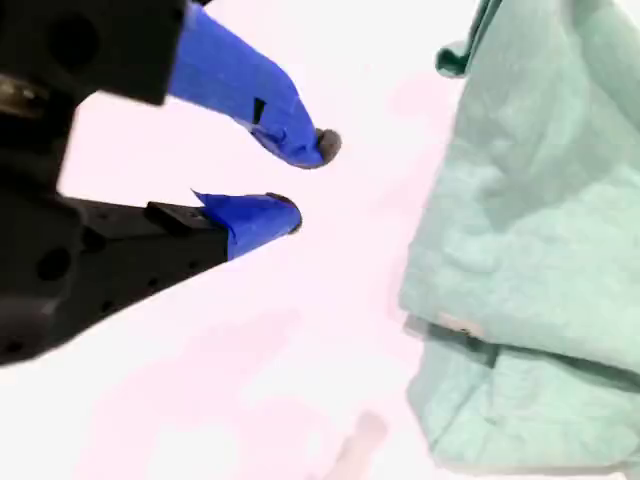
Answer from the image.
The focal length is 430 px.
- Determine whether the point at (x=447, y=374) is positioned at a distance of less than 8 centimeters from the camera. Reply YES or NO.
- NO
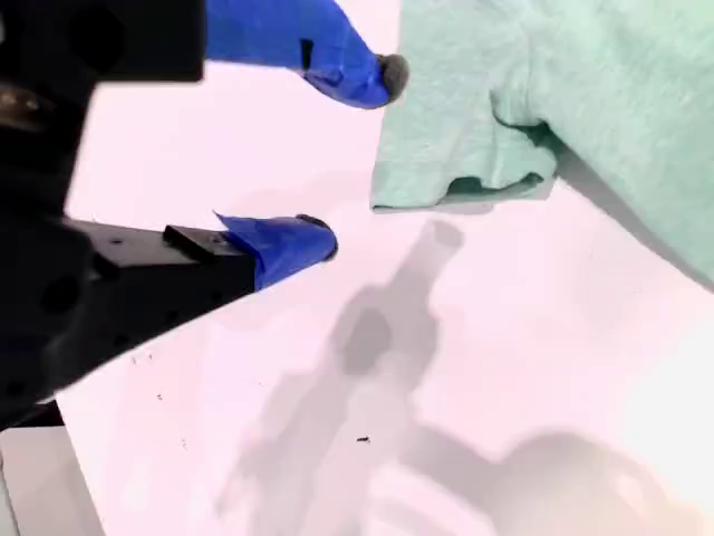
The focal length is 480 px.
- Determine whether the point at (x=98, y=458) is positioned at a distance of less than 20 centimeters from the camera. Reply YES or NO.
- NO
